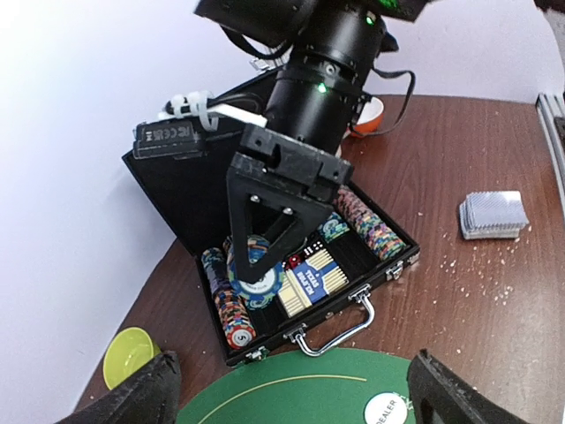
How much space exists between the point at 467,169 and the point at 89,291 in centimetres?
71.1

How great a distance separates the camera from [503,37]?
45.7cm

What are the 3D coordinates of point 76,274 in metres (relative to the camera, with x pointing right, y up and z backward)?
(-0.376, -0.094, -0.421)

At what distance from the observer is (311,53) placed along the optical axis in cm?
16.4

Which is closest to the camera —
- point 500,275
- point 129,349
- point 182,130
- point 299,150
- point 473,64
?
point 299,150

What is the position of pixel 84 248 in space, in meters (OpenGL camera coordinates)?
(-0.362, -0.049, -0.432)

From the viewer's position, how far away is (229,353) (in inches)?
13.94

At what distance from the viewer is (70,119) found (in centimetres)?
37.7

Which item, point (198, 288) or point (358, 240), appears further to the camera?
point (198, 288)

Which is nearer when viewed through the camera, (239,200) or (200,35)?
(239,200)

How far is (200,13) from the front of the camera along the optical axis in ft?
0.464

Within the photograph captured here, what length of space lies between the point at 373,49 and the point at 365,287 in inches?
10.86

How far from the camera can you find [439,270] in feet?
1.201

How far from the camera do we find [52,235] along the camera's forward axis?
0.379 m

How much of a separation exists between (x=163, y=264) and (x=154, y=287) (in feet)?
0.173

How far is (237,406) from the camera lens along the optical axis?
330 mm

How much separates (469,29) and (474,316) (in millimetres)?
601

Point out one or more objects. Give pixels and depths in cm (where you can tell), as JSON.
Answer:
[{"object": "held chips", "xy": [259, 283]}, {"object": "blue card box", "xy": [309, 276], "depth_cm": 39.9}]
